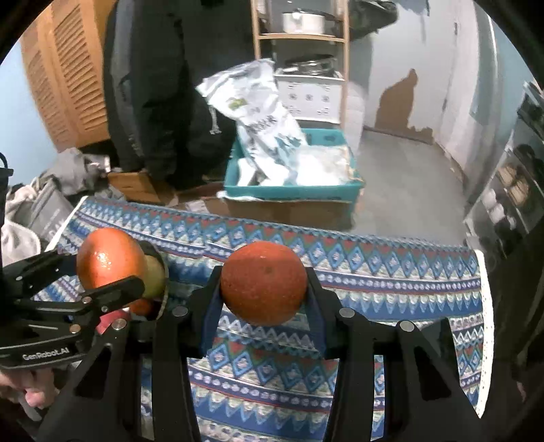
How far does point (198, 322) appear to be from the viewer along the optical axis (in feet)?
0.246

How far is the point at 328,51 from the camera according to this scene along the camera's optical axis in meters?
0.662

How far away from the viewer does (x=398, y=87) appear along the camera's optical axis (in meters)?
1.029

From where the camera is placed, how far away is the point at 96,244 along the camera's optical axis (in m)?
0.118

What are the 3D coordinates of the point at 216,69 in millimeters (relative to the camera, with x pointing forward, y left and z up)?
(471, 132, 422)

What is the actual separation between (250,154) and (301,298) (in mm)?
505

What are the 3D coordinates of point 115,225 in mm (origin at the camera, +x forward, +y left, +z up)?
(448, 384, -16)

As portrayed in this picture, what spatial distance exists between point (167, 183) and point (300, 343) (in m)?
0.938

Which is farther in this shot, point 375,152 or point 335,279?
point 375,152

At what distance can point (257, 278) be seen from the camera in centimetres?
9.3

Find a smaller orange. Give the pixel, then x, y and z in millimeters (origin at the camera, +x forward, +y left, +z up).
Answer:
(263, 283), at (92, 0, -29)

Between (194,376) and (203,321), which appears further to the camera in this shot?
(194,376)

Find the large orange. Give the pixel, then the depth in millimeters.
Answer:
(110, 258), 119 millimeters

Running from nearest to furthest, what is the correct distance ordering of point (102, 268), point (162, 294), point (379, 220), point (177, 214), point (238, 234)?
point (102, 268)
point (162, 294)
point (238, 234)
point (177, 214)
point (379, 220)

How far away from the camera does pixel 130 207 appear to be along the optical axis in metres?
0.467

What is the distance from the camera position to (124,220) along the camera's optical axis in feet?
1.483

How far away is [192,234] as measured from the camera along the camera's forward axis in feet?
1.337

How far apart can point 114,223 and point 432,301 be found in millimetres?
742
